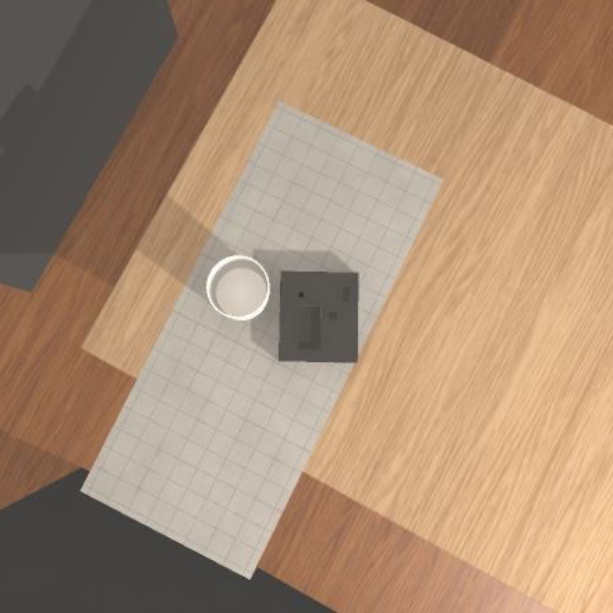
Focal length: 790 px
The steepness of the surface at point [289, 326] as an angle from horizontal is 0°.
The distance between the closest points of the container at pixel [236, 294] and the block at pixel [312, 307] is 1.7 cm.
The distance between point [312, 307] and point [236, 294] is 12.1 cm.
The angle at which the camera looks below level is 86°.
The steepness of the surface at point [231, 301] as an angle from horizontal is 0°.
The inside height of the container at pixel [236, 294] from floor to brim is 10.5 cm.
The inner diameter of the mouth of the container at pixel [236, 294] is 8.6 cm.
